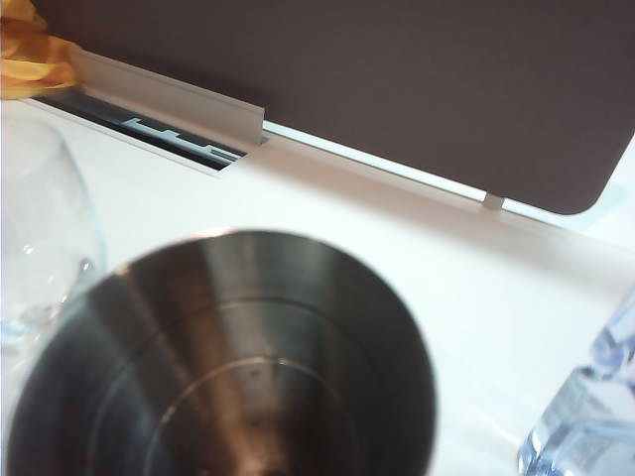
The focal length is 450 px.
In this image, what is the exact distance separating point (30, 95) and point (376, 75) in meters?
0.520

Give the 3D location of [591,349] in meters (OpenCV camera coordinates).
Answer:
(0.146, 0.062, 0.247)

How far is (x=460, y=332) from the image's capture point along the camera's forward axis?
389 mm

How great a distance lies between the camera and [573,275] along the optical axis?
1.546 ft

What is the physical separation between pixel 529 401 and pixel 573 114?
29.1 centimetres

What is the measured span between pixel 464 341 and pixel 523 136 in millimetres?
247

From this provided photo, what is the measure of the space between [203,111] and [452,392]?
19.61 inches

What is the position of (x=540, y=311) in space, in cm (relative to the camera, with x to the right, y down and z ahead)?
(20.1, 7.0, 42.1)

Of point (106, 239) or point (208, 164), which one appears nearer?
point (106, 239)

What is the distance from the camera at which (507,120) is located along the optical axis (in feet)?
1.612

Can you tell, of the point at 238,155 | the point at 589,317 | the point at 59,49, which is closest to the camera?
the point at 589,317

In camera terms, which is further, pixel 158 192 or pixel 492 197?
pixel 492 197

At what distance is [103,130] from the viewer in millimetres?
614

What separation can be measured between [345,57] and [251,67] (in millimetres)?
142

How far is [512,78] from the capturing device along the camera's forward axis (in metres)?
0.467

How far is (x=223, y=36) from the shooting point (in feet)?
1.970

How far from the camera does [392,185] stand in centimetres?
58.1

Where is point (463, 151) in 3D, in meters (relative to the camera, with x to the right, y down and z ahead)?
(0.165, -0.101, 0.532)

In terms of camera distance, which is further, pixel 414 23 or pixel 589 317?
pixel 414 23

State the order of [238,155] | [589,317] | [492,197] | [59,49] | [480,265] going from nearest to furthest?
[589,317] < [480,265] < [492,197] < [238,155] < [59,49]

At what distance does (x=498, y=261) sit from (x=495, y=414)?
0.623 feet

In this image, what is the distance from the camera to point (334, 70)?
554 millimetres

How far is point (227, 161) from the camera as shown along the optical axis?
585 millimetres
